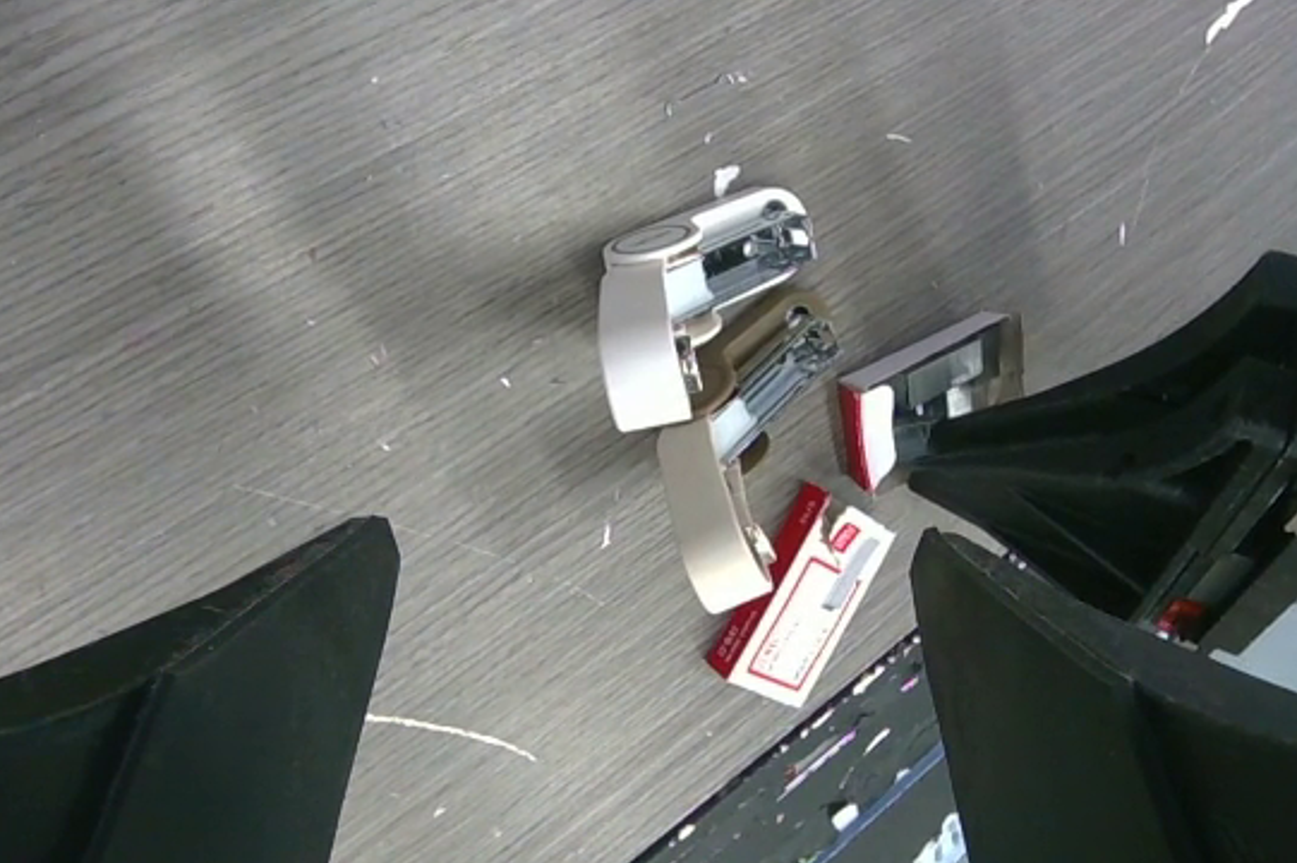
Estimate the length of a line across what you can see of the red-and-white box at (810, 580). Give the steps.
Actual size ≈ 6.7 cm
Opposite edges: (752, 688), (851, 508)
Apparent size = sqrt((851 - 752)^2 + (688 - 508)^2) = 205 px
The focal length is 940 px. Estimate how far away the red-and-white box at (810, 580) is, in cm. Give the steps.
Depth = focal length * actual size / apparent size = 940 * 6.7 / 205 = 30.7 cm
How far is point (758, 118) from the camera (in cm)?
26.2
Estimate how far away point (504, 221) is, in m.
0.23
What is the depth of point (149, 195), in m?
0.19
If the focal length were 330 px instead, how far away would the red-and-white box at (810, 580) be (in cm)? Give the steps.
Depth = focal length * actual size / apparent size = 330 * 6.7 / 205 = 10.8 cm
